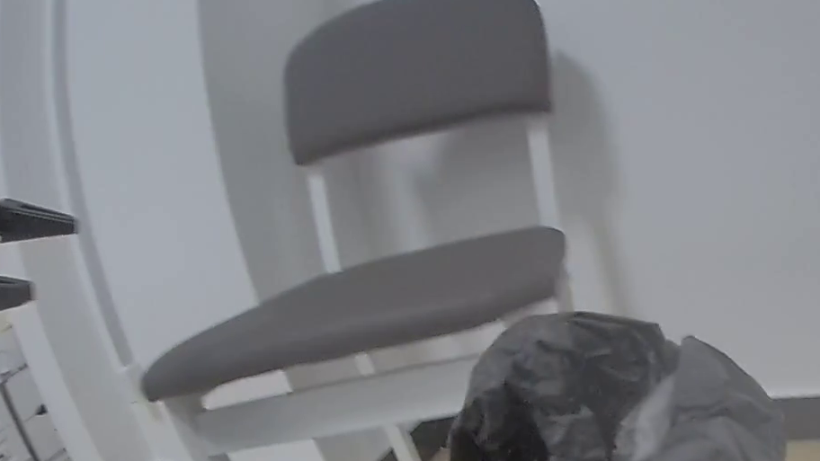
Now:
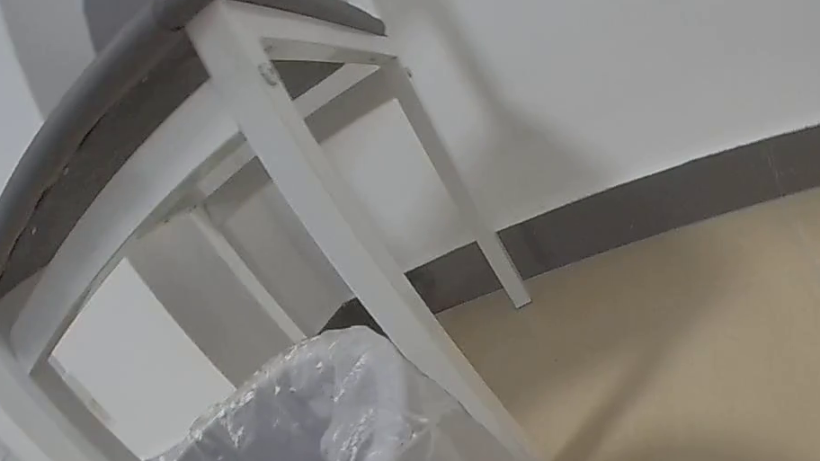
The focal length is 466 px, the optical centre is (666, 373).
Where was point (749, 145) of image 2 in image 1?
[812, 395]
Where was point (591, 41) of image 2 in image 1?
[715, 289]
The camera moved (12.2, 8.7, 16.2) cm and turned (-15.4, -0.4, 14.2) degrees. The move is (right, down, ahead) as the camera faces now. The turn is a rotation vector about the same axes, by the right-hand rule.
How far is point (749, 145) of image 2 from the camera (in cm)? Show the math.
Match in image 1: (812, 395)
Lens distortion: too large to triangulate
Estimated depth ≈ 62.1 cm
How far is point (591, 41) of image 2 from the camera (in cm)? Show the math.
Match in image 1: (715, 289)
Lens distortion: too large to triangulate
Estimated depth ≈ 52.5 cm
